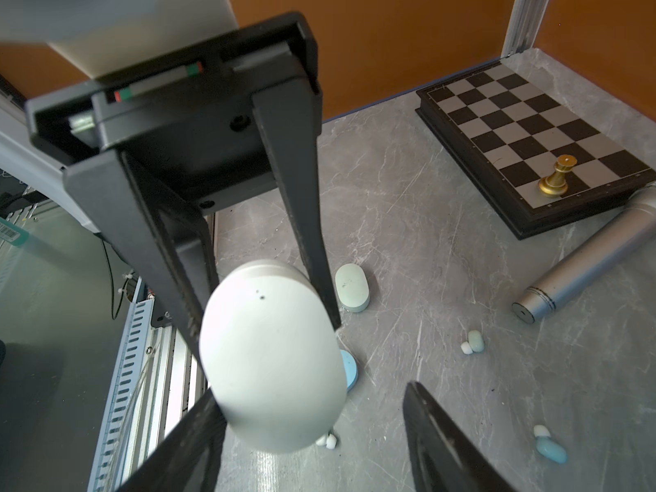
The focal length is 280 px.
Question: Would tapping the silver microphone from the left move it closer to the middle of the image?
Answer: No.

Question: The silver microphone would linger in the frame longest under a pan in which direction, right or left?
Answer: Right.

